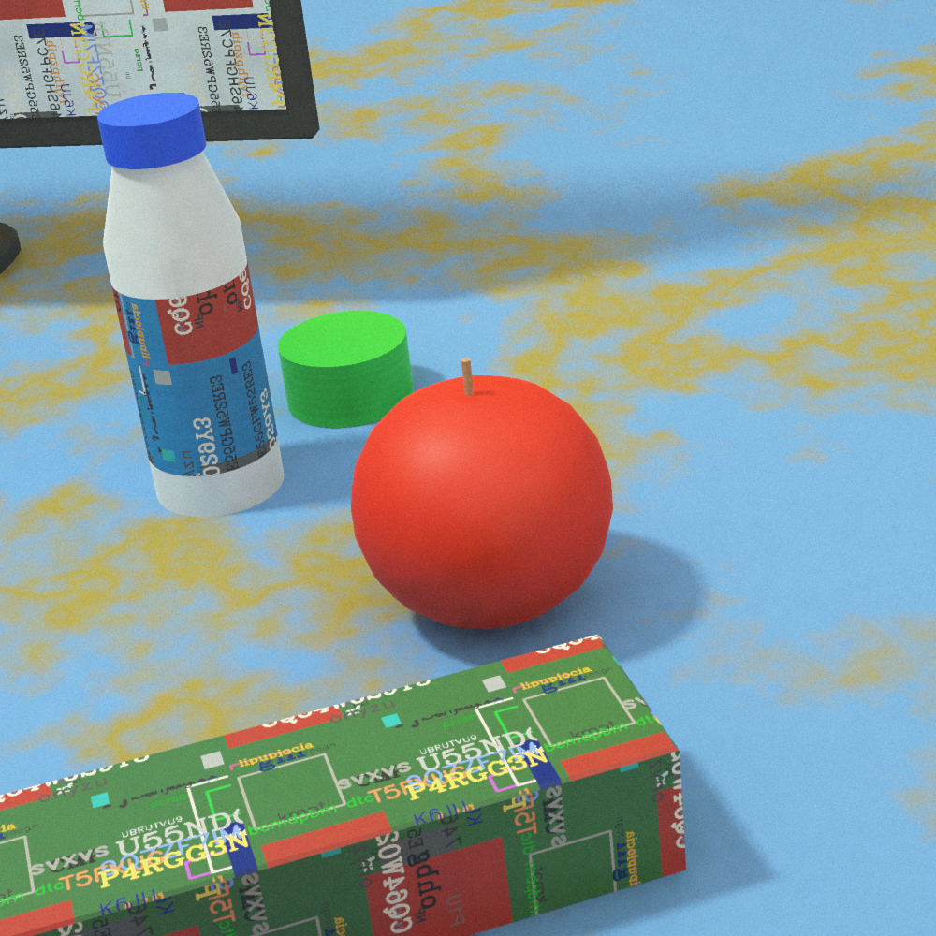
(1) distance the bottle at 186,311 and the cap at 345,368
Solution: about 81mm
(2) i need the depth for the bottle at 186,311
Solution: about 547mm
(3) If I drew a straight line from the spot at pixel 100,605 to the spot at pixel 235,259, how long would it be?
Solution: about 111mm
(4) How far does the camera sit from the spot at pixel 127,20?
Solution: about 658mm
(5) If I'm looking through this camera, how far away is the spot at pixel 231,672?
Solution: about 505mm
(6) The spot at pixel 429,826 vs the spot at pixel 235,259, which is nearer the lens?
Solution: the spot at pixel 429,826
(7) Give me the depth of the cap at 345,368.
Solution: about 614mm
